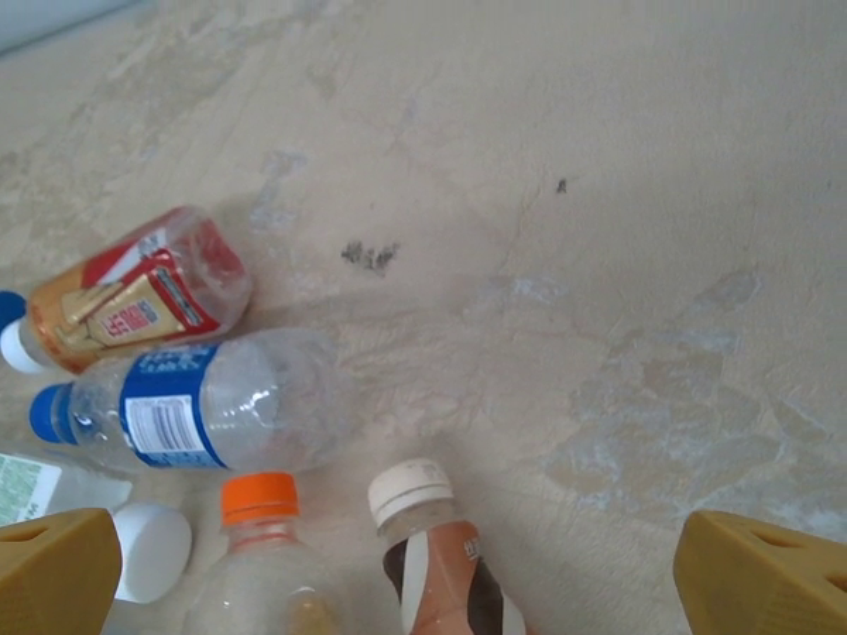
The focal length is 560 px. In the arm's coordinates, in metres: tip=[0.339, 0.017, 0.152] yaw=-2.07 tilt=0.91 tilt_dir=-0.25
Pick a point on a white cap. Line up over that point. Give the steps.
White cap: at (418, 480)
Going straight down, the gripper lands at: (505, 559)
Error right in the picture ≈ -0.026 m
Error up in the picture ≈ 0.027 m
Picture right, in the arm's axes = (cos(yaw), sin(yaw)) = (cos(-2.07), sin(-2.07)) = (-0.479, -0.878)
Picture up, in the arm's axes = (-sin(yaw), cos(yaw)) = (0.878, -0.479)
Move = error right × picture right + error up × picture up = -0.026 × (-0.479, -0.878) + 0.027 × (0.878, -0.479) = (0.036, 0.010) m
New position = tip + move = (0.339, 0.017) + (0.036, 0.010) = (0.375, 0.027) m
Length of the move = √(0.036² + 0.010²) = 0.037 m
Lined up before the move (within 0.02 m)? 0.037 ≥ 0.02, so no
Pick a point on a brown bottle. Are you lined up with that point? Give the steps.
Brown bottle: at (466, 628)
Going straight down, the gripper lands at: (505, 559)
Error right in the picture ≈ -0.008 m
Error up in the picture ≈ -0.021 m
Picture right, in the arm's axes = (cos(yaw), sin(yaw)) = (cos(-2.07), sin(-2.07)) = (-0.479, -0.878)
Picture up, in the arm's axes = (-sin(yaw), cos(yaw)) = (0.878, -0.479)
Move = error right × picture right + error up × picture up = -0.008 × (-0.479, -0.878) + (-0.021) × (0.878, -0.479) = (-0.015, 0.017) m
New position = tip + move = (0.339, 0.017) + (-0.015, 0.017) = (0.324, 0.034) m
Length of the move = √((-0.015)² + 0.017²) = 0.023 m
Lined up (within 0.02 m)? 0.023 ≥ 0.02, so no
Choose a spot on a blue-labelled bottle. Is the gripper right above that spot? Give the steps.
Blue-labelled bottle: at (256, 402)
Going straight down, the gripper lands at: (505, 559)
Error right in the picture ≈ -0.082 m
Error up in the picture ≈ 0.054 m
Picture right, in the arm's axes = (cos(yaw), sin(yaw)) = (cos(-2.07), sin(-2.07)) = (-0.479, -0.878)
Picture up, in the arm's axes = (-sin(yaw), cos(yaw)) = (0.878, -0.479)
Move = error right × picture right + error up × picture up = -0.082 × (-0.479, -0.878) + 0.054 × (0.878, -0.479) = (0.087, 0.046) m
New position = tip + move = (0.339, 0.017) + (0.087, 0.046) = (0.426, 0.063) m
Length of the move = √(0.087² + 0.046²) = 0.098 m
Lined up (within 0.02 m)? 0.098 ≥ 0.02, so no
